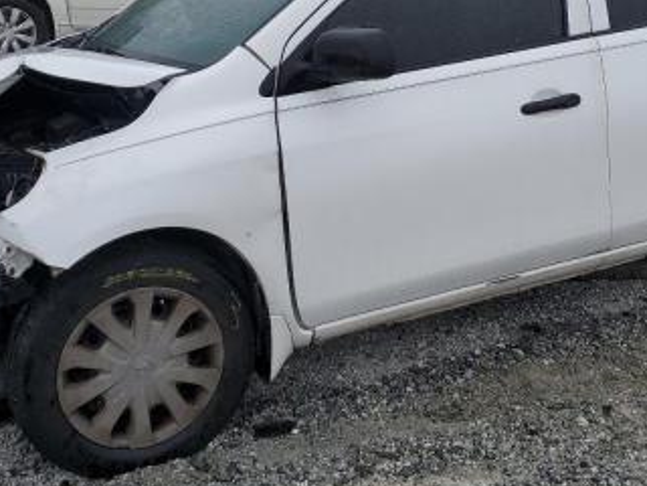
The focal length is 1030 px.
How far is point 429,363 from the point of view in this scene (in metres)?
3.93

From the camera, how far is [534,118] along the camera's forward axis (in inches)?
138

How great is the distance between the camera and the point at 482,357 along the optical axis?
3967 mm

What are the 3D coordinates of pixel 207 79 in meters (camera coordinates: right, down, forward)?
(-0.36, -0.50, 3.16)

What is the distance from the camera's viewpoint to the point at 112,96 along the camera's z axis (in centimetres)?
339

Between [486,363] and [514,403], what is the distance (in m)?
0.31

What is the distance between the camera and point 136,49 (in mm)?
3702

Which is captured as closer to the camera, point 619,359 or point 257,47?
point 257,47

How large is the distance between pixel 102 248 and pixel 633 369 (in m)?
2.03

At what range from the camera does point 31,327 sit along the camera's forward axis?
118 inches

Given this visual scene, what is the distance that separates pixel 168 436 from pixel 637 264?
253 cm

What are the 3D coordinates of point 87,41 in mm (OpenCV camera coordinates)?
(-920, -788, 4037)

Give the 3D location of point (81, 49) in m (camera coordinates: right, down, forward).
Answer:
(-0.92, -0.74, 3.94)

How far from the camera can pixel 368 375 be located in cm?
387

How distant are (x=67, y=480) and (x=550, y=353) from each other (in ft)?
6.01

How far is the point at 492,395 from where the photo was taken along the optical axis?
3688 mm

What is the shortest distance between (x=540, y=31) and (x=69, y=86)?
163cm

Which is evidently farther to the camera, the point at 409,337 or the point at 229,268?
the point at 409,337

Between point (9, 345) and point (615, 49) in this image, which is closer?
point (9, 345)

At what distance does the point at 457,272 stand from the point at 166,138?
1.10 metres

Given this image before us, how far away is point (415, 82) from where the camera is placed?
3.35 metres
